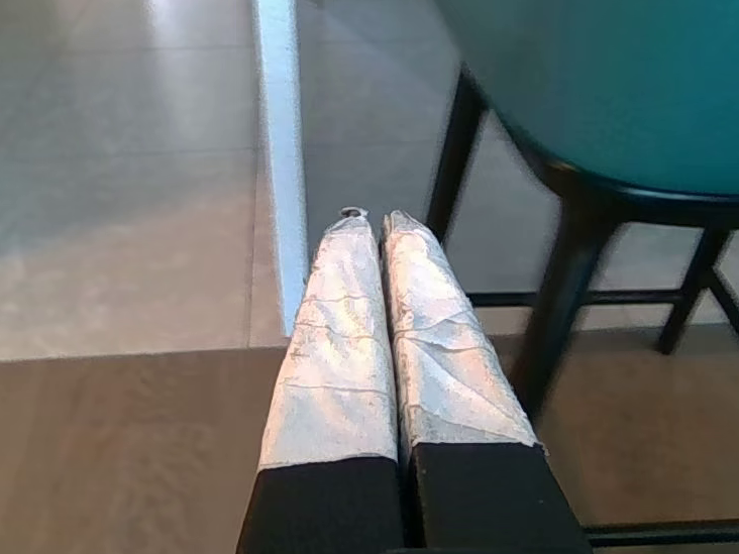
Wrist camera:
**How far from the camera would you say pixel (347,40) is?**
Approximately 194.0 cm.

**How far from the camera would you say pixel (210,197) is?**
Approximately 132.9 cm.

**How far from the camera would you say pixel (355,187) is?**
Approximately 137.0 cm.

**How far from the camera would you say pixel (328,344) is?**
Approximately 9.5 cm.

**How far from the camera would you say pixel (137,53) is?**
Approximately 187.2 cm.

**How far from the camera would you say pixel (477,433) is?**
Approximately 8.3 cm.

